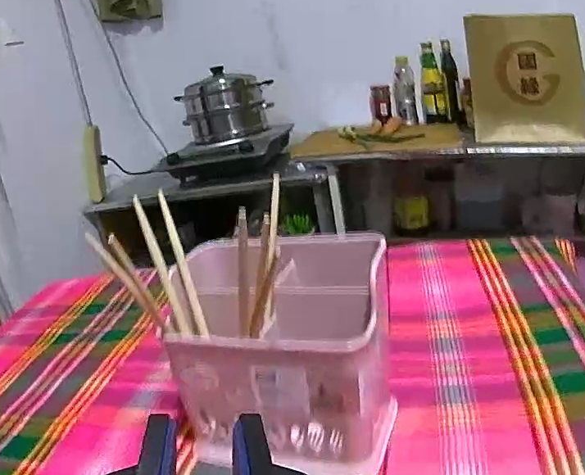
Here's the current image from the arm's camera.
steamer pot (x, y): column 224, row 107
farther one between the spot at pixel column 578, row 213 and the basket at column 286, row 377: the spot at pixel column 578, row 213
